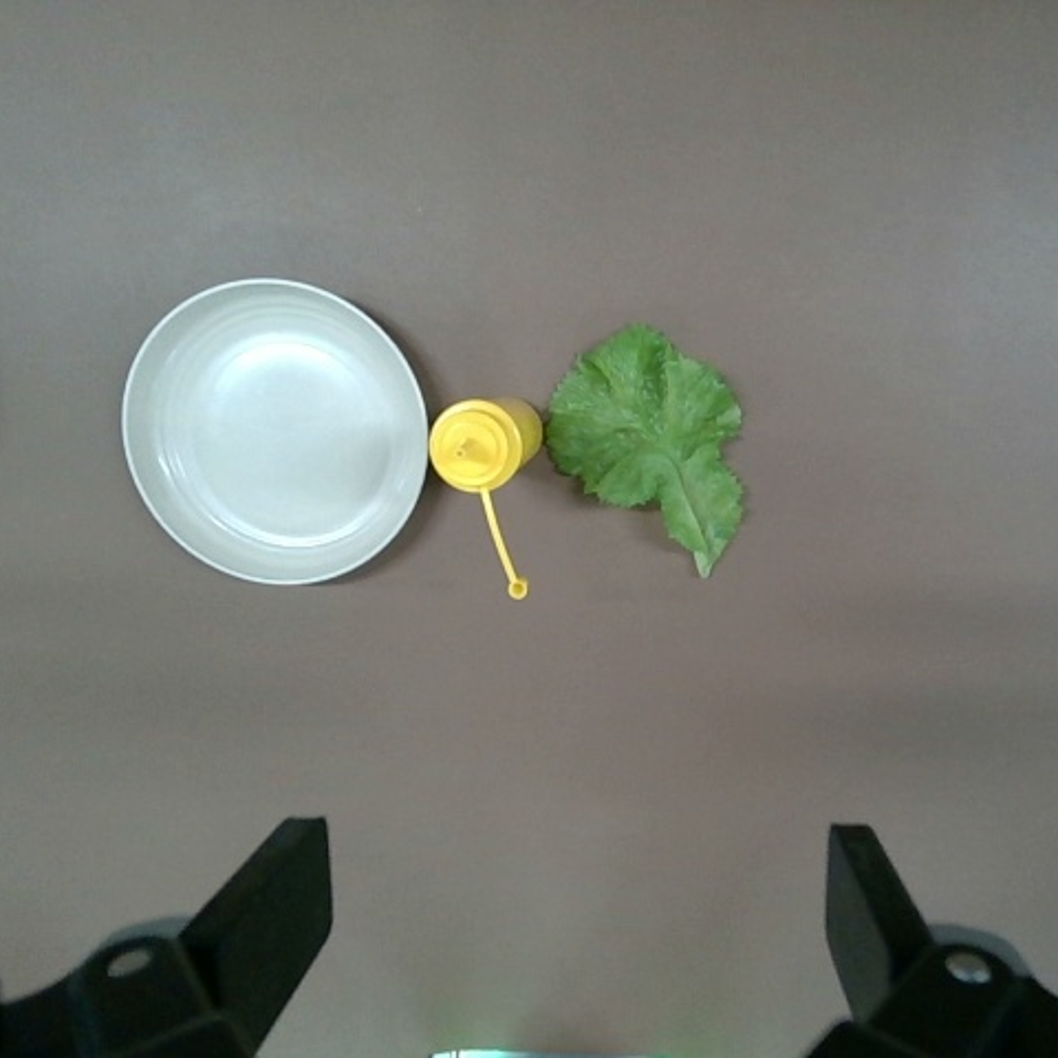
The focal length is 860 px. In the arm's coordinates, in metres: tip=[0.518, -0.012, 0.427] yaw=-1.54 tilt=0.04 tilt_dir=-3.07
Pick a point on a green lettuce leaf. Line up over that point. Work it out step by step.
Green lettuce leaf: at (653, 433)
Going straight down, the gripper lands at: (619, 522)
Error right in the image ≈ 0.024 m
Error up in the image ≈ 0.061 m
Image right, in the arm's axes = (cos(yaw), sin(yaw)) = (cos(-1.54), sin(-1.54)) = (0.031, -1.000)
Image up, in the arm's axes = (-sin(yaw), cos(yaw)) = (1.000, 0.031)
Move = error right × image right + error up × image up = 0.024 × (0.031, -1.000) + 0.061 × (1.000, 0.031) = (0.062, -0.022) m
New position = tip + move = (0.518, -0.012) + (0.062, -0.022) = (0.580, -0.034) m
Length of the move = √(0.062² + (-0.022)²) = 0.066 m
Lined up to begin with (within 0.02 m)? 0.066 ≥ 0.02, so no
